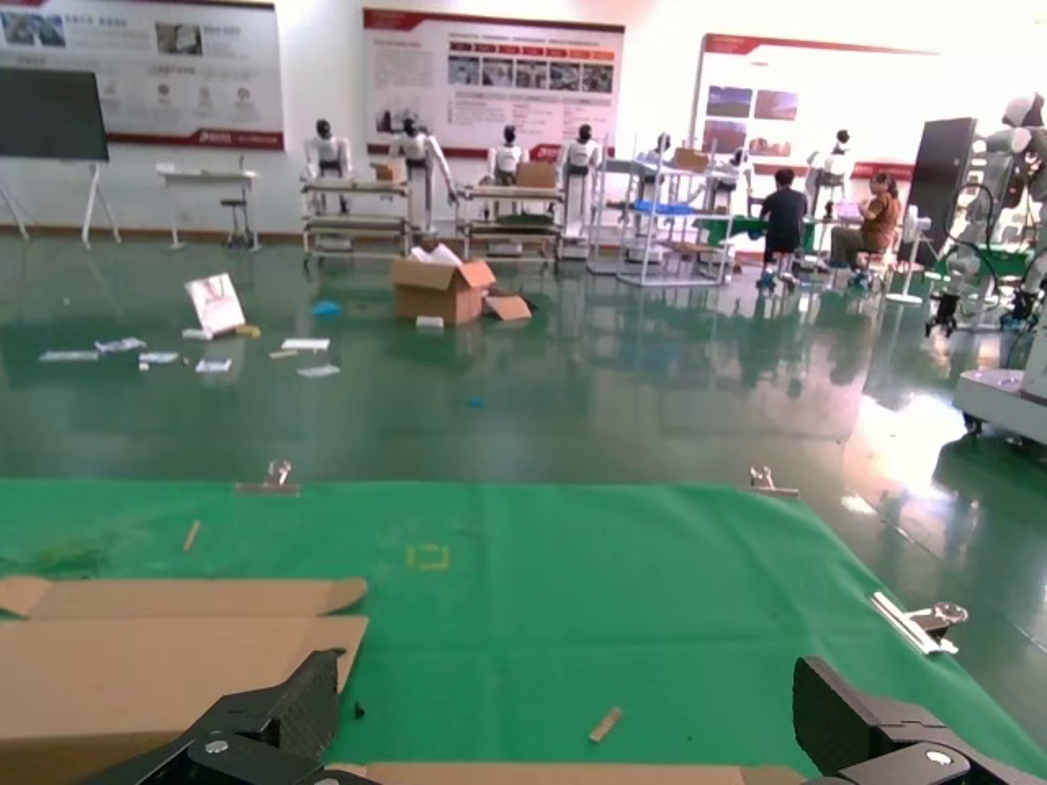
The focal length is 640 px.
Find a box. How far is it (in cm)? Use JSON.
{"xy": [431, 290], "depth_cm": 434.2}
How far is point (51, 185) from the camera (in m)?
6.252
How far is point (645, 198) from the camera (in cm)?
654.6
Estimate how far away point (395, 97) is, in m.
6.312
